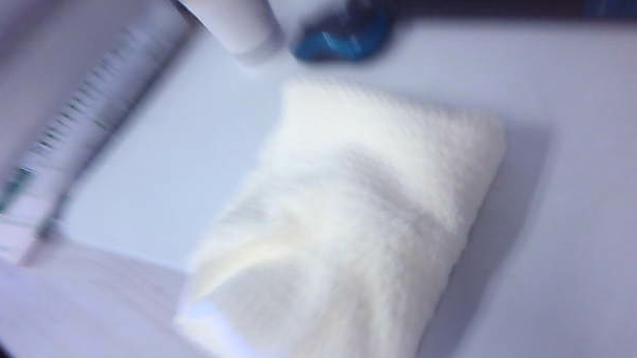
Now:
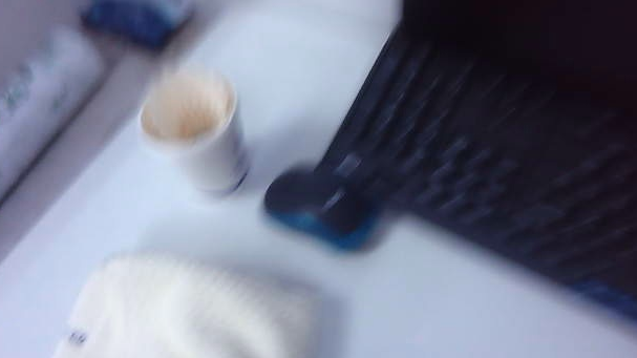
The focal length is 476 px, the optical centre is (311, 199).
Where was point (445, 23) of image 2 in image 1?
out of view
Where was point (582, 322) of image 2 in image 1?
[602, 48]
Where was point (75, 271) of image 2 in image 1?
[155, 141]
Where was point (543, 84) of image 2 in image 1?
out of view
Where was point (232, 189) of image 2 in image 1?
[266, 49]
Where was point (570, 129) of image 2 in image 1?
out of view
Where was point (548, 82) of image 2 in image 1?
out of view
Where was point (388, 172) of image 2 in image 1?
out of view
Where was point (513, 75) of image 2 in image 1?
out of view
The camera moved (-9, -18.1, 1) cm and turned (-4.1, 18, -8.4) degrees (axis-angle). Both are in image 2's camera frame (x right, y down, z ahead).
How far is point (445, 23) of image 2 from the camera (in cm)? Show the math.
In image 1: out of view, so can't triangulate
Estimated depth ≈ 35.4 cm
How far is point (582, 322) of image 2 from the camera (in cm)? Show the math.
In image 1: (602, 48)
Lens distortion: small
With the camera's turn undone = (602, 48) rotated by (4.1, -18, 8.4) degrees = (447, 61)
Shift in y = 61 - 322 = -261 px
Pixels from centre = 61 - 199 = -138 px
Depth = (focal length * move down - pixels from centre * move ahead) / shift = (476 * (-18.1) - (-138) * 1) / (-261) = (-8615.6 - (-138)) / (-261) = -8477.6 / (-261) = 32.5 cm
